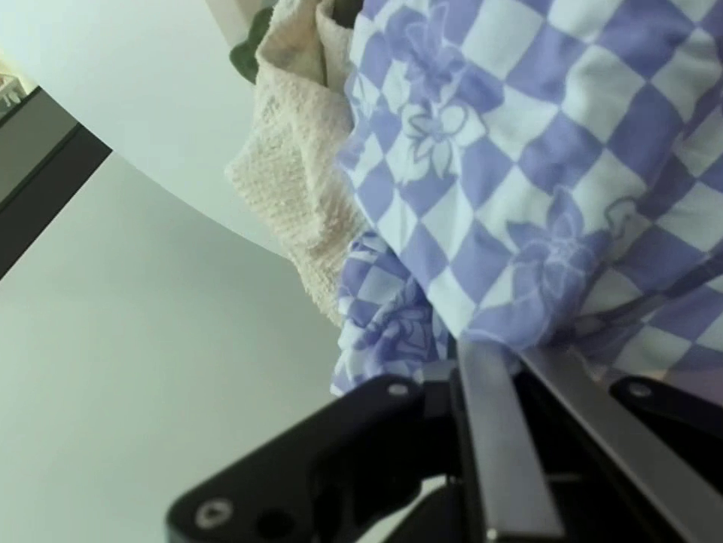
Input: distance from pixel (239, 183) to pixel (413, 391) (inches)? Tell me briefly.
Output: I'd say 7.1 inches.
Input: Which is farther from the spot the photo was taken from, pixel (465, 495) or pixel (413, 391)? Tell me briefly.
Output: Pixel (413, 391) is further away.
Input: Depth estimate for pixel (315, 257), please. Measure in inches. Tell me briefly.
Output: Roughly 10.8 inches.
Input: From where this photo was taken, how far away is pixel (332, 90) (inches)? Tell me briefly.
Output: 9.4 inches.
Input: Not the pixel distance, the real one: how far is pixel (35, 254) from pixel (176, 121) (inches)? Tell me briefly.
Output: They're about 30.3 inches apart.
